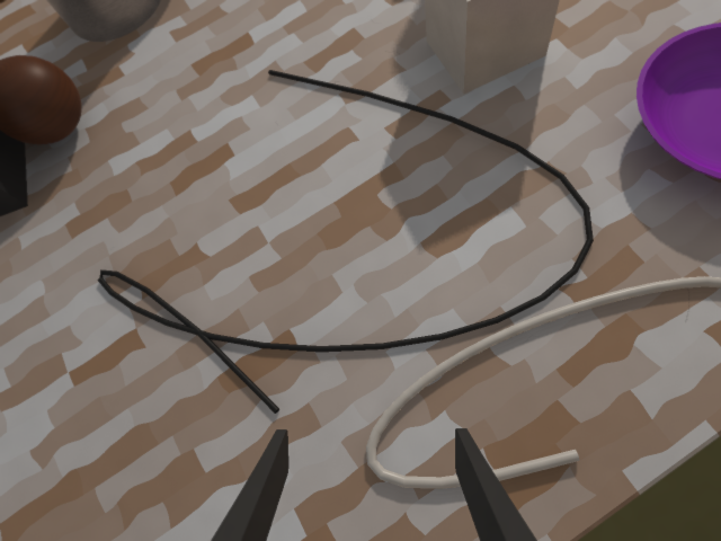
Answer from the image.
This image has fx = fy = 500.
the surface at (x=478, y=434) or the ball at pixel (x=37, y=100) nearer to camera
Closer: the surface at (x=478, y=434)
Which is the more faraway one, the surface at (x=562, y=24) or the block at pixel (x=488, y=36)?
The surface at (x=562, y=24) is the more distant one.
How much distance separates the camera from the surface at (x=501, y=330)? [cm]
Approximately 25.2 cm.
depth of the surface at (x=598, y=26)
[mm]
Roughly 316 mm from the viewpoint.
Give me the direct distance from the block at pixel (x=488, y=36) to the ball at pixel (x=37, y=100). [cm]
I get 27.8 cm.
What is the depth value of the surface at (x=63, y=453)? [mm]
It's roughly 269 mm from the lens.
